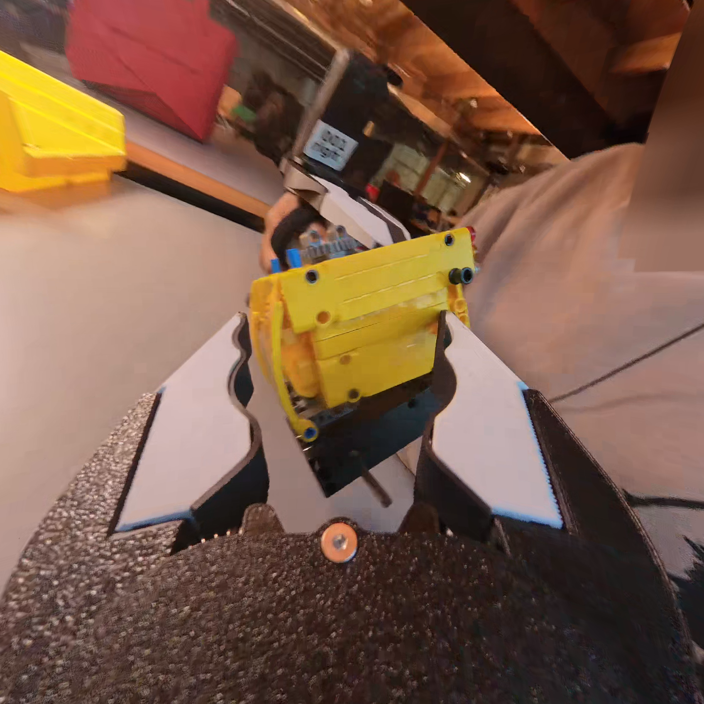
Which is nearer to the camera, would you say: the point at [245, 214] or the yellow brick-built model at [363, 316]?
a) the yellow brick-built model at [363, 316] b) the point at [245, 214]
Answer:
a
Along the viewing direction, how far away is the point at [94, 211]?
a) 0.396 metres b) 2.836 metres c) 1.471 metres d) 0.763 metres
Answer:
a
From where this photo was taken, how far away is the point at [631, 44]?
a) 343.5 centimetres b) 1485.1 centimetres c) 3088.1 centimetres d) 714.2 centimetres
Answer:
a
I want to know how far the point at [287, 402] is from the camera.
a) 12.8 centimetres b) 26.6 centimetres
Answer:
a
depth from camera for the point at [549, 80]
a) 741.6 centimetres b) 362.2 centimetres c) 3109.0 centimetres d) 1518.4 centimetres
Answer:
b
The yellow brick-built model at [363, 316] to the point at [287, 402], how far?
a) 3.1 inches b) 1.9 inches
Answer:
b
